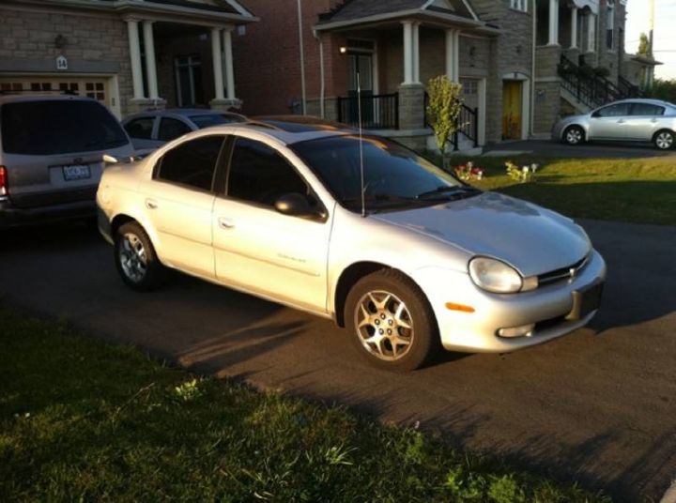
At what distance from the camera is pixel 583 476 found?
3.32 meters

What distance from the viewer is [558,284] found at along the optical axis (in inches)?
174

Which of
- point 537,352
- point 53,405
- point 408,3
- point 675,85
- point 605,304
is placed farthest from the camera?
point 675,85

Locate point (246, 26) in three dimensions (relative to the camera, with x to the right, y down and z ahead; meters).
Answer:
(-3.04, -7.48, 23.25)

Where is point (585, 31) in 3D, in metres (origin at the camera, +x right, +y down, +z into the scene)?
(10.81, -9.62, 30.55)

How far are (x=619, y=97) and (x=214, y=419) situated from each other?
99.2ft

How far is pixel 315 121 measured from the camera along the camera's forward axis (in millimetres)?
6133

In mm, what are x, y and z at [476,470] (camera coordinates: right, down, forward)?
(657, 1040, 3318)

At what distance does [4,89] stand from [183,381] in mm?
14152

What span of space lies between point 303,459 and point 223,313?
265 centimetres

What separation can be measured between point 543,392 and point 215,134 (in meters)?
3.33

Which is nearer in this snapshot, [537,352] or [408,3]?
[537,352]

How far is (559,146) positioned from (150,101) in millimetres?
12875

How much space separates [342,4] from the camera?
21656mm

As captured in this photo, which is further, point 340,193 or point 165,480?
point 340,193

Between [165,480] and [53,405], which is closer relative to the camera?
[165,480]

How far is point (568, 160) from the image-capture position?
1736 cm

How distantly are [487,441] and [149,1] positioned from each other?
646 inches

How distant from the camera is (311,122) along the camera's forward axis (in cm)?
602

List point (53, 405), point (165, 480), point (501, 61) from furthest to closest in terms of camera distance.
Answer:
point (501, 61), point (53, 405), point (165, 480)

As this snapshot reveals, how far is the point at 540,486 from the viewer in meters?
3.17

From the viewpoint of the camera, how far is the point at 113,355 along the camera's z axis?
15.9 feet

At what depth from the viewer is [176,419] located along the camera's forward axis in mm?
3803
